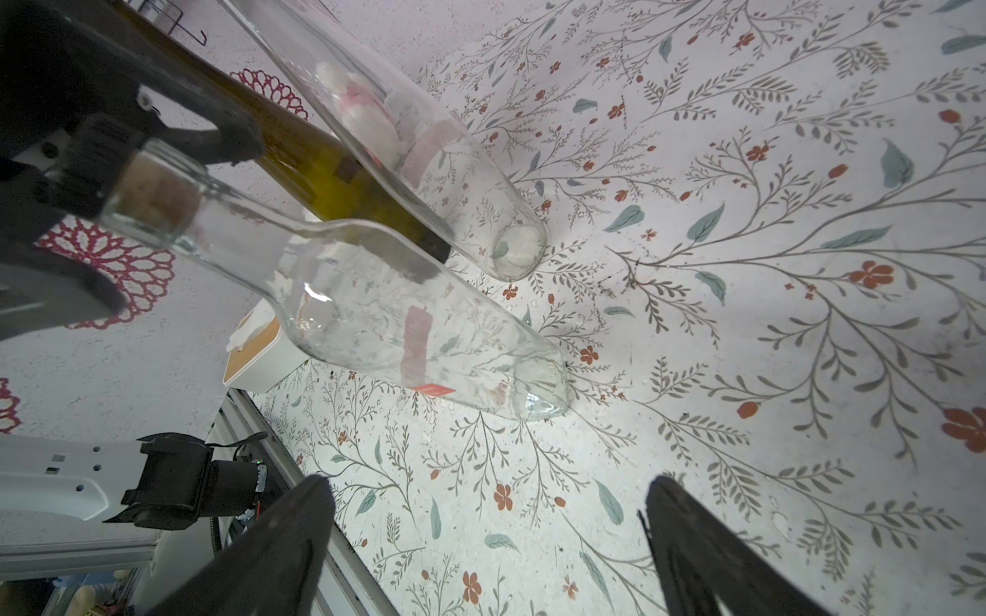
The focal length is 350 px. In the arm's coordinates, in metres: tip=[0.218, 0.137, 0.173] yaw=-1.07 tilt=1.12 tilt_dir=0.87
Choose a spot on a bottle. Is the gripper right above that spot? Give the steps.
Bottle: at (309, 161)
Where the gripper would land: (656, 511)
Offset right in the picture ≈ -0.196 m
Offset up in the picture ≈ 0.259 m
Picture right, in the arm's axes = (cos(yaw), sin(yaw)) = (cos(-1.07), sin(-1.07)) = (0.480, -0.877)
Picture up, in the arm's axes = (-sin(yaw), cos(yaw)) = (0.877, 0.480)
Move = offset right · picture right + offset up · picture up = -0.196 · (0.480, -0.877) + 0.259 · (0.877, 0.480) = (0.133, 0.296) m
Goal = tip + move = (0.218, 0.137) + (0.133, 0.296) = (0.351, 0.433) m
Length of the move = √(0.133² + 0.296²) = 0.325 m
Lined up (within 0.02 m)? 0.325 ≥ 0.02, so no
